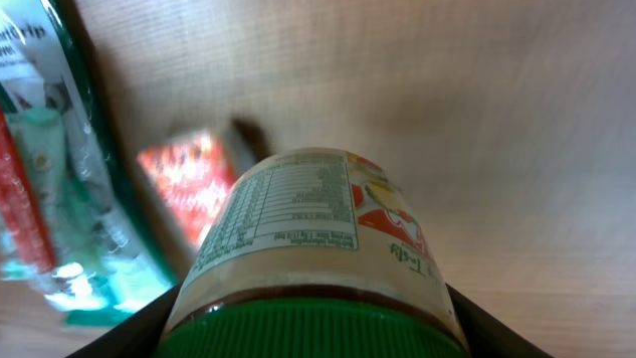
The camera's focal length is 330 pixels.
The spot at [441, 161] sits 6.3 in from the camera.
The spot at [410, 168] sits 6.6 in from the camera.
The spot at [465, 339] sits 2.7 in from the camera.
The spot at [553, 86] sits 5.3 in from the camera.
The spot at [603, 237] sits 6.3 in from the camera.
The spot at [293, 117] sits 6.6 in from the camera.
